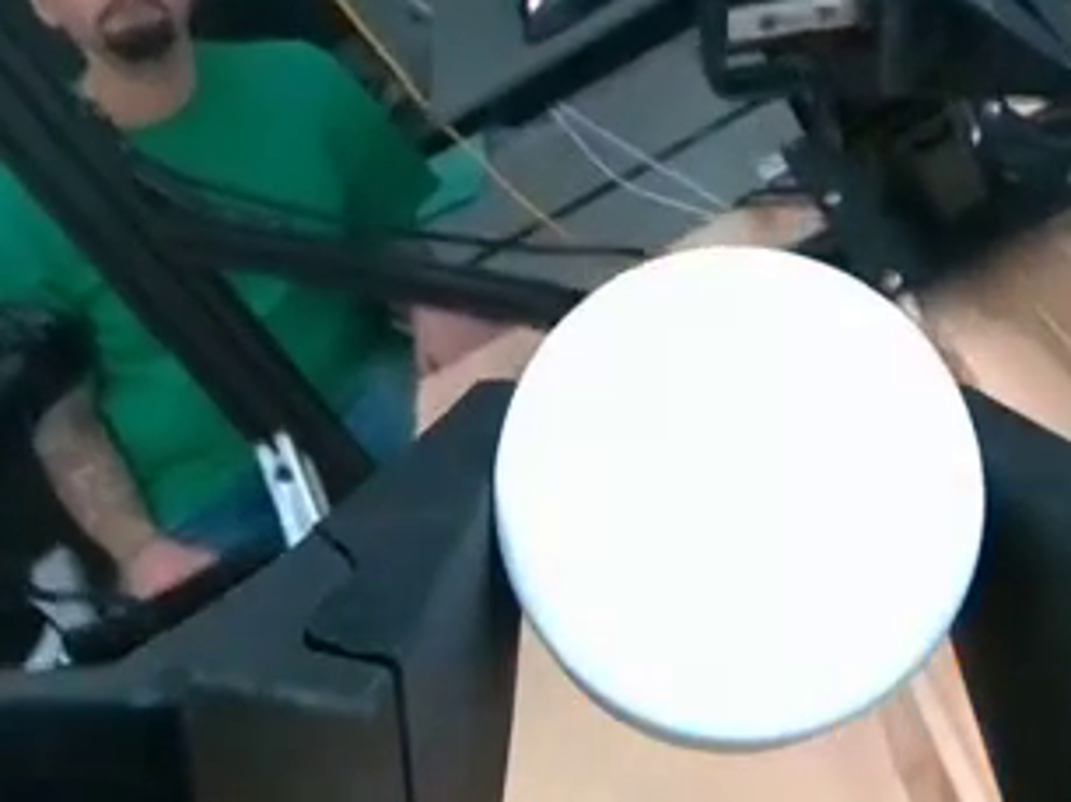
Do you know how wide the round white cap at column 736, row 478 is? Around 0.035m
